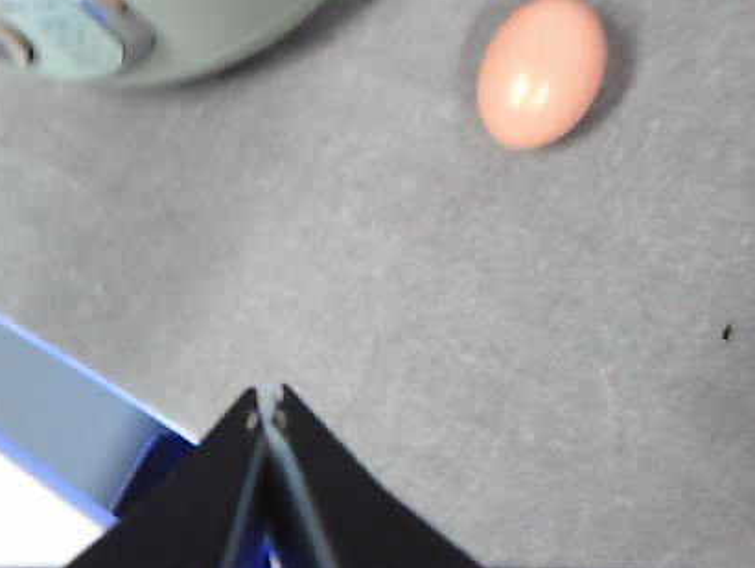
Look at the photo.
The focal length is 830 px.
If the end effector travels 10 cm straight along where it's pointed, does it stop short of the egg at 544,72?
Yep.
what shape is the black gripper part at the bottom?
it's roughly a triangle, narrowing to a point at the top.
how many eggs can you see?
there's just one egg.
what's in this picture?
a gripper's dark jaws reach over a grey surface with a brownish-pink egg on it, plus part of a pale green rounded object and a blue-edged object at the left.
